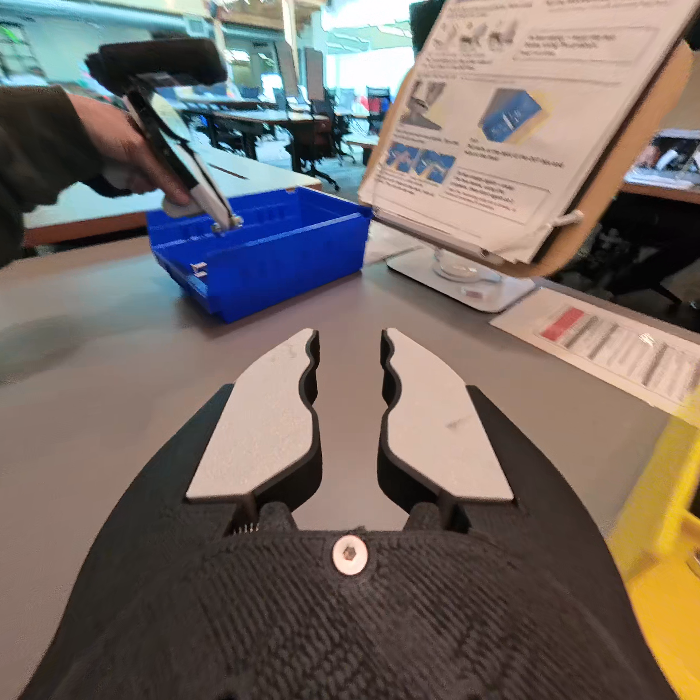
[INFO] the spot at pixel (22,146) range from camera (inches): 10.3
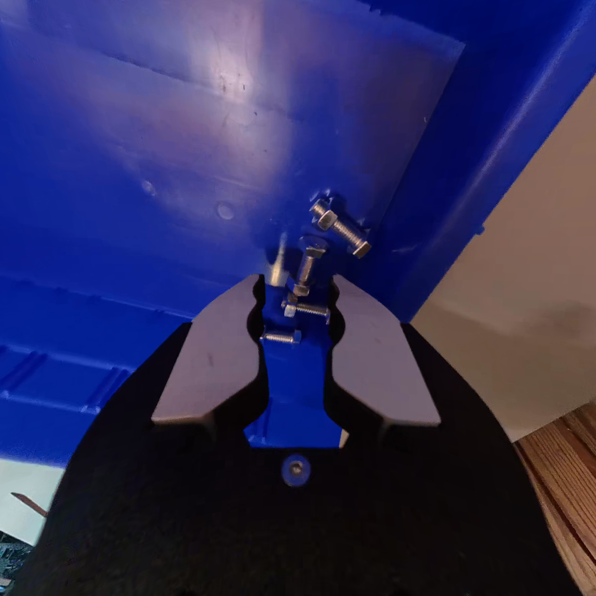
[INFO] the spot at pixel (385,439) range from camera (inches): 2.5
